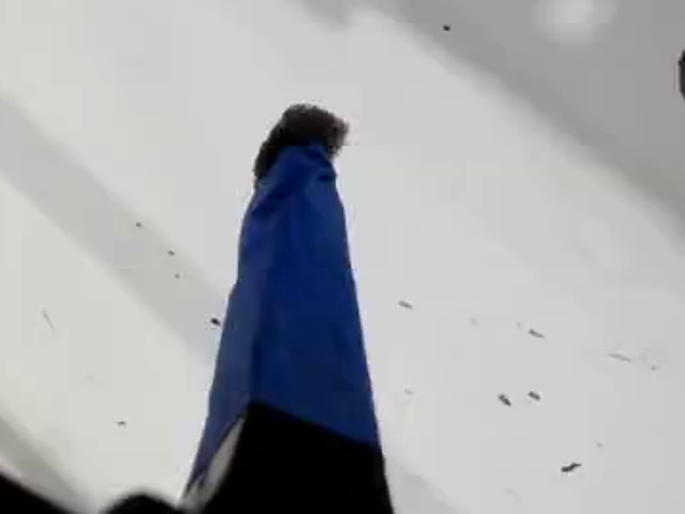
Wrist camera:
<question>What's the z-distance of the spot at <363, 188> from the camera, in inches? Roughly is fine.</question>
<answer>Roughly 9 in.</answer>
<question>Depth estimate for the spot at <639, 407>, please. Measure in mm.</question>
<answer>Roughly 235 mm.</answer>
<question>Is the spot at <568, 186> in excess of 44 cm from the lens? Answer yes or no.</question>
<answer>No.</answer>
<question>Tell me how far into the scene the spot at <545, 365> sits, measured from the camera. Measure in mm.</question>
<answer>Roughly 238 mm.</answer>
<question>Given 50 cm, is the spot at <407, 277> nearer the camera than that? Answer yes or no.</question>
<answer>Yes.</answer>
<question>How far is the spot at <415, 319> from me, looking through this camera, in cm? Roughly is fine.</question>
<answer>Roughly 25 cm.</answer>
